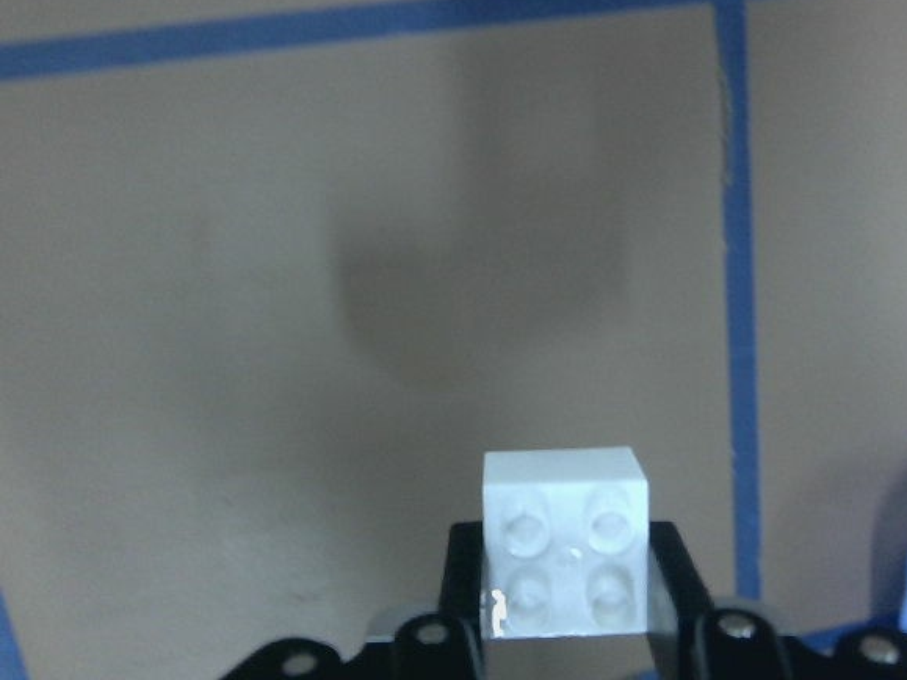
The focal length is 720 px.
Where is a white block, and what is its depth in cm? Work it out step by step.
Position in the image: (566, 511)
Edge pixels: (564, 451), (567, 636)
Size in pixels = √((567 − 564)² + (636 − 451)²) = 185 px
Physical size ≈ 3.6 cm
Depth = focal length × physical size ÷ size in pixels = 720 × 3.6 ÷ 185 = 14.0 cm
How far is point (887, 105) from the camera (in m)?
0.232
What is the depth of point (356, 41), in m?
0.204
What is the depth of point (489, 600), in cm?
14.3
